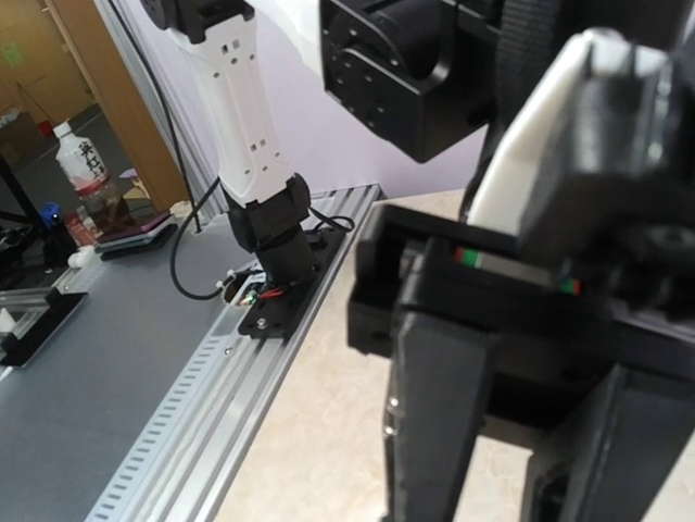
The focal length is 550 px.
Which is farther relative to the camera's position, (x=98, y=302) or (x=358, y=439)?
(x=98, y=302)

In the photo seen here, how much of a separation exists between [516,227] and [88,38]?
5.731ft

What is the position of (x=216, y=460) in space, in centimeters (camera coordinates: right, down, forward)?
(-11.1, 17.6, 46.8)

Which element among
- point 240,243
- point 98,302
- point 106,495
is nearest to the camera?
point 106,495

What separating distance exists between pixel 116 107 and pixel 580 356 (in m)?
1.792

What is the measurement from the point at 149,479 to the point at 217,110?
336 millimetres

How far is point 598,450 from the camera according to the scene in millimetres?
100

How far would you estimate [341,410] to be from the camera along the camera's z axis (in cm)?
47.1

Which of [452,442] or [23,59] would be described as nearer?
[452,442]

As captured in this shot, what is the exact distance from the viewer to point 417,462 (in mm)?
108

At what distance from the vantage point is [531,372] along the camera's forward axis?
0.120 meters

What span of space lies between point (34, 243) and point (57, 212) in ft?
0.866

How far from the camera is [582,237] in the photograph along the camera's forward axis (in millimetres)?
69

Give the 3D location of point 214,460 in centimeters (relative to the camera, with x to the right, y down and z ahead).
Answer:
(-11.3, 17.6, 46.9)

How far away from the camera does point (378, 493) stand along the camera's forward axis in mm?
389

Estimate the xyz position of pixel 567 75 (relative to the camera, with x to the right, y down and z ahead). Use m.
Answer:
(0.033, -0.027, 0.075)

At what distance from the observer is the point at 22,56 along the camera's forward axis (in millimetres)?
4820

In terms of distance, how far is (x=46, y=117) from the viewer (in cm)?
515.0

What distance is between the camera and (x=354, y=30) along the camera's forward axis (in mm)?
209

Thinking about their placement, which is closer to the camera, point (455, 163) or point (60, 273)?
point (455, 163)

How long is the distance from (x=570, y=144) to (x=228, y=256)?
748 millimetres

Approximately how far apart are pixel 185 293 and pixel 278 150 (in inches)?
9.90

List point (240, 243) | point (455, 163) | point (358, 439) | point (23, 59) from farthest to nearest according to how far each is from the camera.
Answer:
point (23, 59), point (455, 163), point (240, 243), point (358, 439)
